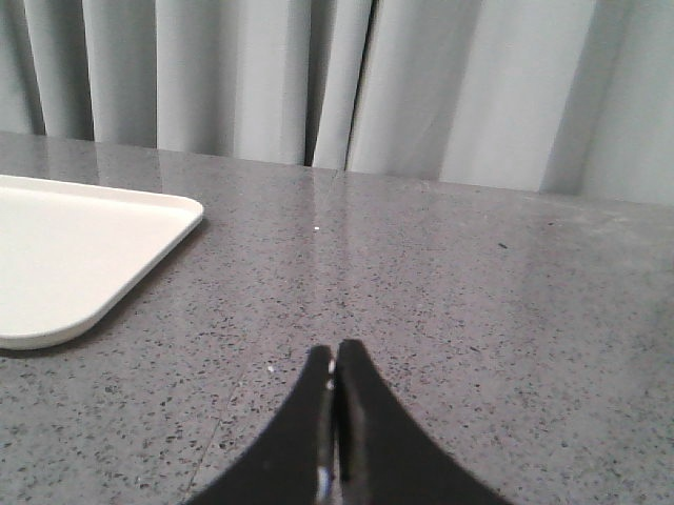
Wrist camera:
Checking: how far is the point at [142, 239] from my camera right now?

I'd say 0.395 metres.

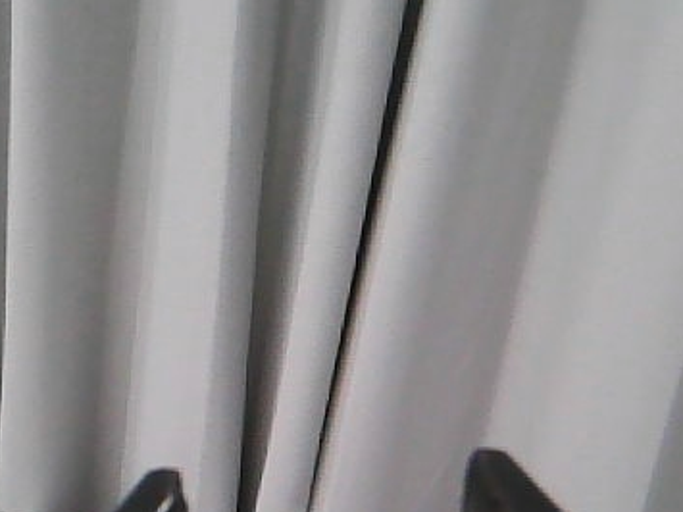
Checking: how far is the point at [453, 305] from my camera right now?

I'd say 0.671 metres.

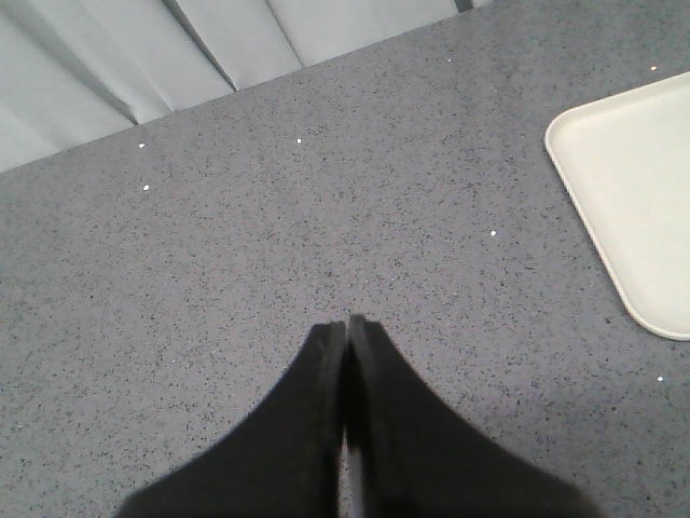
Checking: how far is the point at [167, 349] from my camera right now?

I'd say 0.478 metres.

